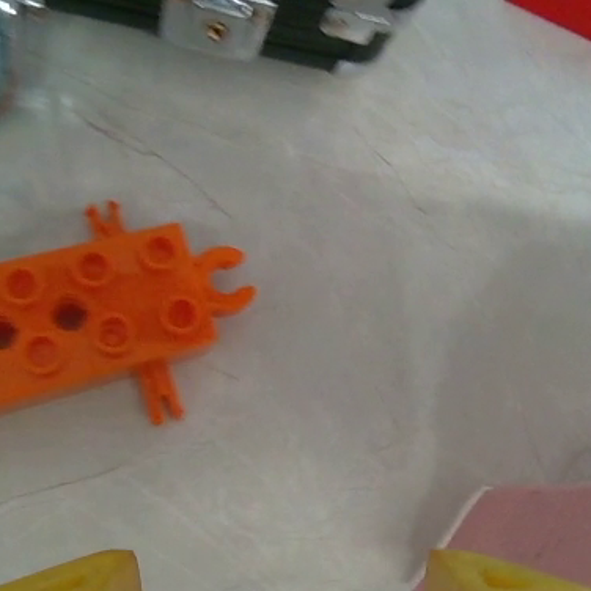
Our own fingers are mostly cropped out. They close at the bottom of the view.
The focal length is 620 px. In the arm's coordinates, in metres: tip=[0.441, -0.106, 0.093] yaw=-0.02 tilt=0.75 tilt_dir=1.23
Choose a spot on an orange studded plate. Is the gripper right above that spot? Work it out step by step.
Orange studded plate: pixel (3, 349)
Going straight down, the gripper lands at: (202, 553)
Gap right in the image ~ -0.050 m
Gap up in the image ~ 0.046 m
Image right, in the arm's axes = (cos(yaw), sin(yaw)) = (cos(-0.02), sin(-0.02)) = (1.000, -0.020)
Image up, in the arm's axes = (-sin(yaw), cos(yaw)) = (0.020, 1.000)
Move = gap right * image right + gap up * image up = -0.050 * (1.000, -0.020) + 0.046 * (0.020, 1.000) = (-0.049, 0.047) m
Target = tip + move = (0.441, -0.106) + (-0.049, 0.047) = (0.392, -0.059) m
Distance to move = sqrt((-0.049)**2 + 0.047**2) = 0.068 m
Lined up (within 0.02 m)? 0.068 >= 0.02, so no
